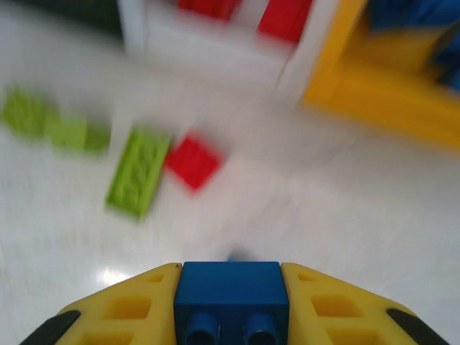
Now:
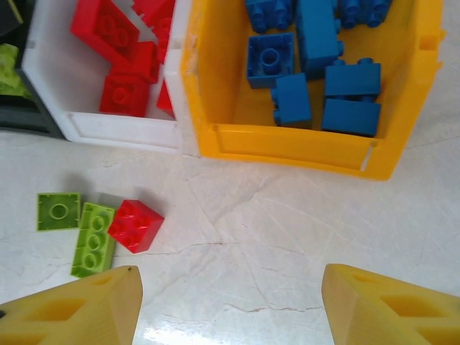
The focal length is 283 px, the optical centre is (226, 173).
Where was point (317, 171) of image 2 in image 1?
[408, 145]
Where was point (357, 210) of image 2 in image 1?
[440, 192]
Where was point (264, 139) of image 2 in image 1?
[392, 97]
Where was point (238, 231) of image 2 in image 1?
[310, 192]
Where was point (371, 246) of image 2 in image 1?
[445, 229]
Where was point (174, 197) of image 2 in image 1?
[241, 142]
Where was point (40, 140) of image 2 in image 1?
[71, 41]
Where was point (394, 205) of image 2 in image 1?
out of view
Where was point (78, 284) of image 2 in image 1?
on the gripper
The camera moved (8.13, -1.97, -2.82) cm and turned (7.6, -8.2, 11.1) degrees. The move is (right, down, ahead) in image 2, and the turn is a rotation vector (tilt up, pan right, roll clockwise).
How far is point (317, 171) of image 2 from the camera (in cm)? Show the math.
In image 1: (408, 145)
Lens distortion: small
With the camera's turn undone = (408, 145) rotated by (-7.6, 8.2, -11.1) degrees = (462, 139)
Parallax in x = 462 - 317 = 145 px
Pixels from centre = 462 - 226 = 236 px
Depth = (focal length · move right - pixels from centre · move ahead) / parallax = (283 · 8.13 - 236 · (-2.82)) / 145 = (2300.79 - (-665.52)) / 145 = 2966.31 / 145 = 20.5 cm
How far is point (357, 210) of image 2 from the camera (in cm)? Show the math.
In image 1: (440, 192)
Lens distortion: small
With the camera's turn undone = (440, 192) rotated by (-7.6, 8.2, -11.1) degrees = (518, 183)
Parallax in x = 518 - 357 = 161 px
Pixels from centre = 518 - 226 = 292 px
Depth = (focal length · move right - pixels from centre · move ahead) / parallax = (283 · 8.13 - 292 · (-2.82)) / 161 = (2300.79 - (-823.44)) / 161 = 3124.23 / 161 = 19.4 cm
